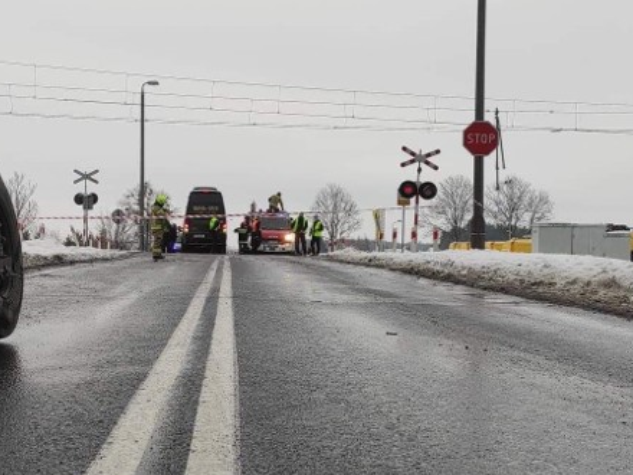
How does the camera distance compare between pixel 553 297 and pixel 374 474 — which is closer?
pixel 374 474

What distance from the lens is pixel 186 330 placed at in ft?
17.3

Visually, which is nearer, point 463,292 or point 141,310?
point 141,310

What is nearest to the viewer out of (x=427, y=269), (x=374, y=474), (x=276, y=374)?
(x=374, y=474)

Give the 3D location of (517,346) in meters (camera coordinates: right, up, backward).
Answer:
(1.27, -0.70, -5.06)

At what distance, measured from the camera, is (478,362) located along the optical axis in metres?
4.35

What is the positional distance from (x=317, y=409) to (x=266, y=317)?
3.29m

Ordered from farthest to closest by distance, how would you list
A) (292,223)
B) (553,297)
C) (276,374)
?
(292,223)
(553,297)
(276,374)

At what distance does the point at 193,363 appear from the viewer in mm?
3925

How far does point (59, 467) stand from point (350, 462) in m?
0.87

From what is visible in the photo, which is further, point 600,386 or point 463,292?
point 463,292

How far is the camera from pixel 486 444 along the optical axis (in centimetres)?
263

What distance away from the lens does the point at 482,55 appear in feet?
60.3

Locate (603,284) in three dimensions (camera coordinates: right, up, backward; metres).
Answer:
(3.46, -0.57, -9.73)

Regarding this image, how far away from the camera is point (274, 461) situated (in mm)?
2297

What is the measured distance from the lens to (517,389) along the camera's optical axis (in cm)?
361

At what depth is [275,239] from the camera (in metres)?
34.6

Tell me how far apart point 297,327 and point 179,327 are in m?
0.87

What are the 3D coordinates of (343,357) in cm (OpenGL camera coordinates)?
(14, -67, -428)

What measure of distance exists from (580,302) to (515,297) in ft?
3.27

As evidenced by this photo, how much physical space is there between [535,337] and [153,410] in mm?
3469

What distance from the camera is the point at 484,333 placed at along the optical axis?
5690 millimetres

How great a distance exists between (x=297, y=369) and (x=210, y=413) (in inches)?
42.9
